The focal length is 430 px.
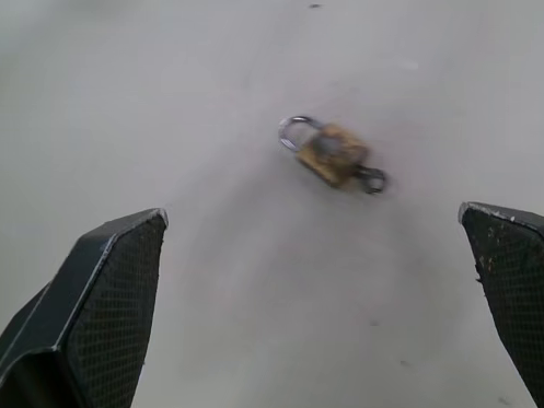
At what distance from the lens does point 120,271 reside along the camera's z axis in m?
0.074

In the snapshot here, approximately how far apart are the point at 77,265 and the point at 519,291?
78mm

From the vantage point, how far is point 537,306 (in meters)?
0.073

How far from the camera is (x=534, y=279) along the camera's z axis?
0.242ft

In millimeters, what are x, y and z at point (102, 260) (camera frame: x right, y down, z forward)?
(-27, 9, 69)

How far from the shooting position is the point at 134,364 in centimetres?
7.7

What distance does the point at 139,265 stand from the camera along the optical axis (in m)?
0.082

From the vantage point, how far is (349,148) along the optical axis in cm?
17.9

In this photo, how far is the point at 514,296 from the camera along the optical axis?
81 mm

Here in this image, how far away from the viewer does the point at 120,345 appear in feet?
0.235

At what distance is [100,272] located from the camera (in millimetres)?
67

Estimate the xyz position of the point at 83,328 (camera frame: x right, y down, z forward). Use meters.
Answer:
(-0.027, 0.018, 0.061)

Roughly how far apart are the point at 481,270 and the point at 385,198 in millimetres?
79

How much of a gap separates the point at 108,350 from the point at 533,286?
0.072 meters

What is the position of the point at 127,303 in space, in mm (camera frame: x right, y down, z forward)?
(-25, 17, 75)

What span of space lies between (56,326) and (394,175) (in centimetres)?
14.6
